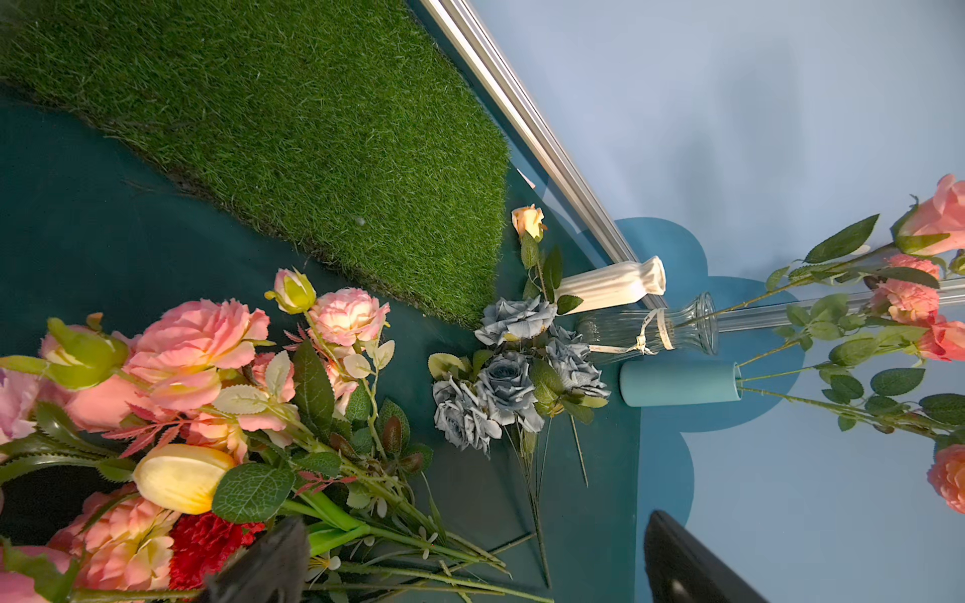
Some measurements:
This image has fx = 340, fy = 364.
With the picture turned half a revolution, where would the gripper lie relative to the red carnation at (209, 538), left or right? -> left
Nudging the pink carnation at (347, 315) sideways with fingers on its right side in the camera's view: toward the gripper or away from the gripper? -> away from the gripper
